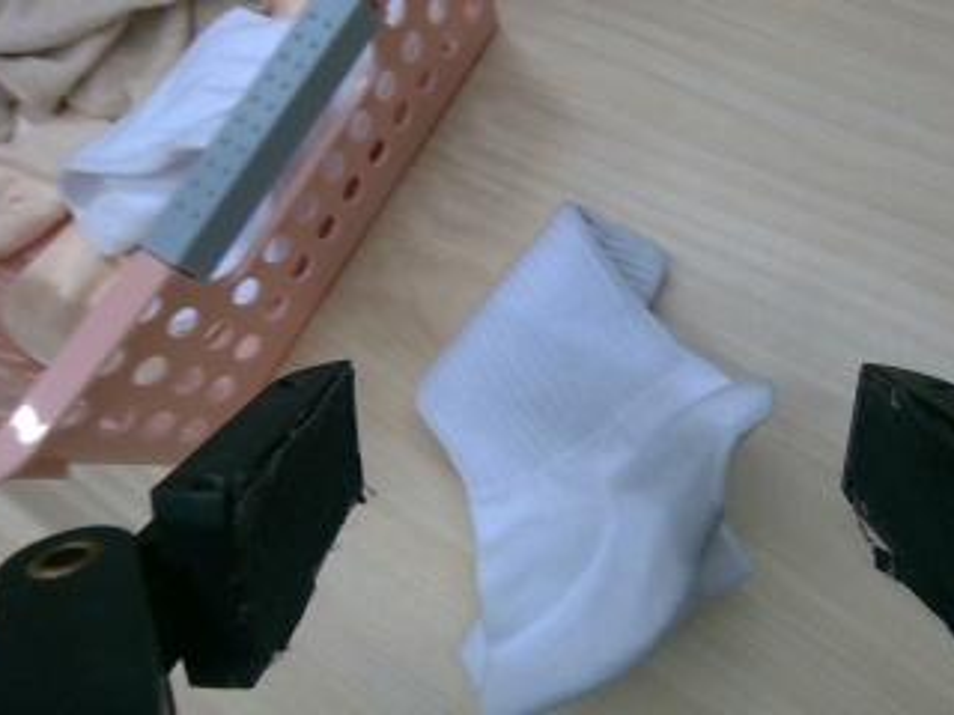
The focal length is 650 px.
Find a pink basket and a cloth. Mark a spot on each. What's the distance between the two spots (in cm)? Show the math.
Pink basket: pixel (180, 347), depth ≈ 17.0 cm
Cloth: pixel (585, 421), depth ≈ 17.9 cm
Gap across the image ≈ 10.9 cm
Depth gap = 17.9 - 17.0 = 0.9 cm
Distance = √(gap across the image² + depth gap²) = √(10.9² + 0.9²) = 10.9 cm
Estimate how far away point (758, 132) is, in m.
0.216
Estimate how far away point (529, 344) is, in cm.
18.0
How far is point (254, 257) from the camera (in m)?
0.179
